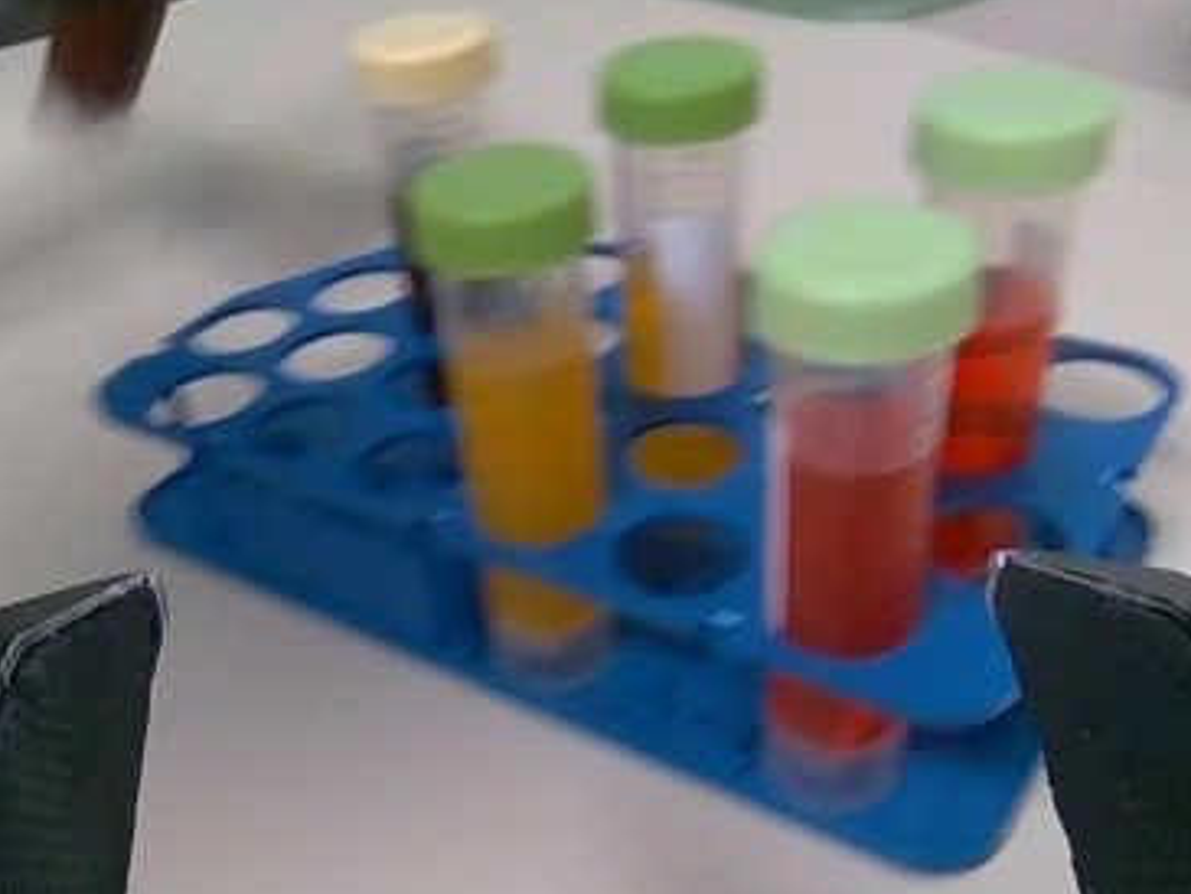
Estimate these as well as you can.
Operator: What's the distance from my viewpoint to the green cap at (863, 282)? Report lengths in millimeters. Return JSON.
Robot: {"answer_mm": 197}
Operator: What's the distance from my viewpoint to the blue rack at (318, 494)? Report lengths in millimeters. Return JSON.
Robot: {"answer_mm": 301}
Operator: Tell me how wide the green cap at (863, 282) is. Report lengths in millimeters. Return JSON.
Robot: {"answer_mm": 35}
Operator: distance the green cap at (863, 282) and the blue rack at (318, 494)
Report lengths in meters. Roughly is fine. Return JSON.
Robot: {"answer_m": 0.14}
